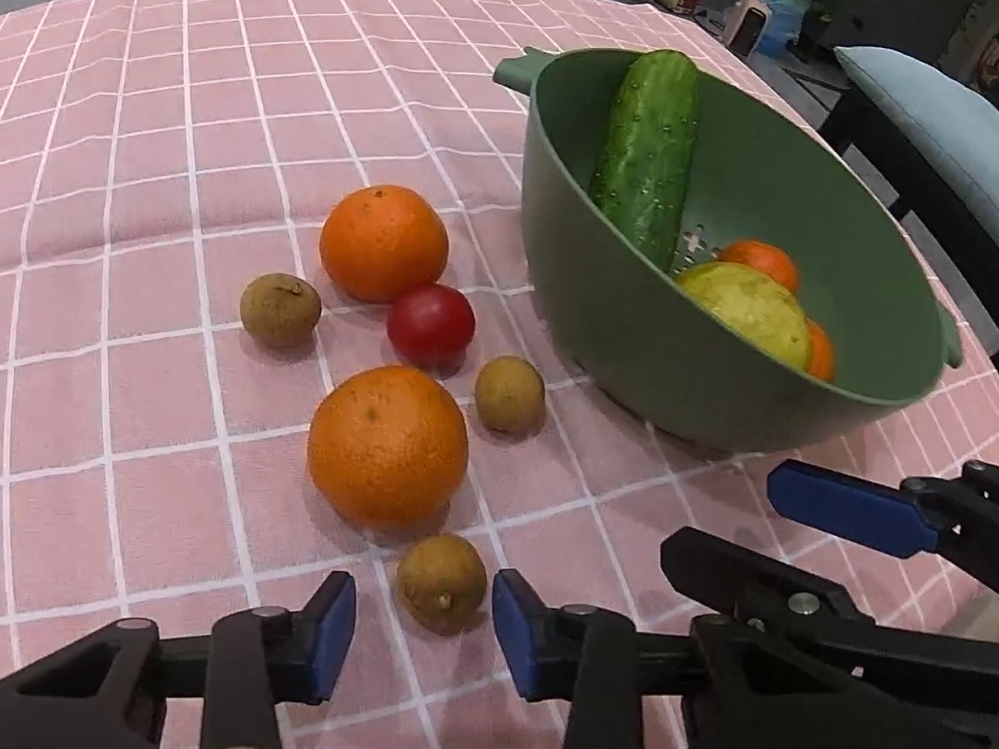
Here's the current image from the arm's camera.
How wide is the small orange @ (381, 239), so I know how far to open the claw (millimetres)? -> About 45 mm, judging by the image.
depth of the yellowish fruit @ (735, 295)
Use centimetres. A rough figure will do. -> Around 19 cm.
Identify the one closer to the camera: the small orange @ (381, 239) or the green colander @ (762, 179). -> The small orange, I think.
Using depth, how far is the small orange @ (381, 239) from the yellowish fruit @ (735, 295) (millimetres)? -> Just about 124 mm.
